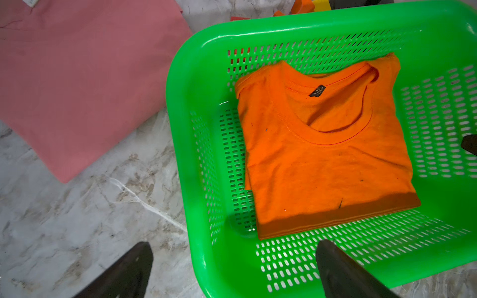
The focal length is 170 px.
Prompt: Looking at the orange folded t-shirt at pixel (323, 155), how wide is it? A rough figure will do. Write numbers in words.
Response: Twenty-three centimetres.

